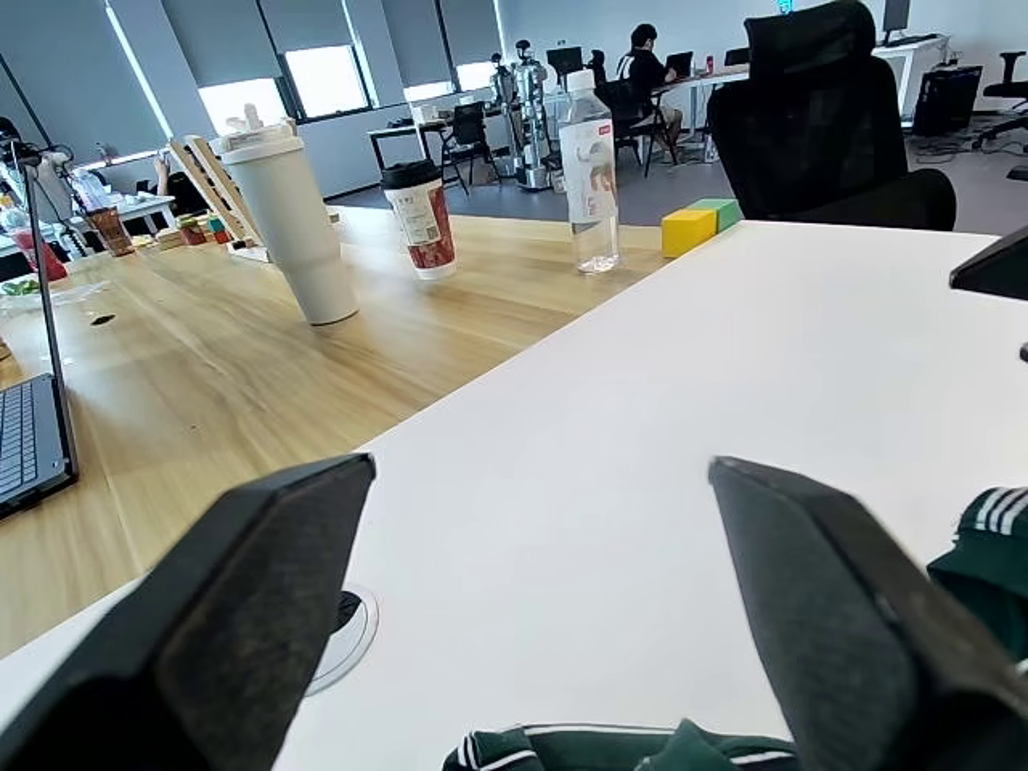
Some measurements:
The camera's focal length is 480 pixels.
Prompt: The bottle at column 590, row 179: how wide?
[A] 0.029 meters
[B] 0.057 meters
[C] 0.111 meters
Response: [B]

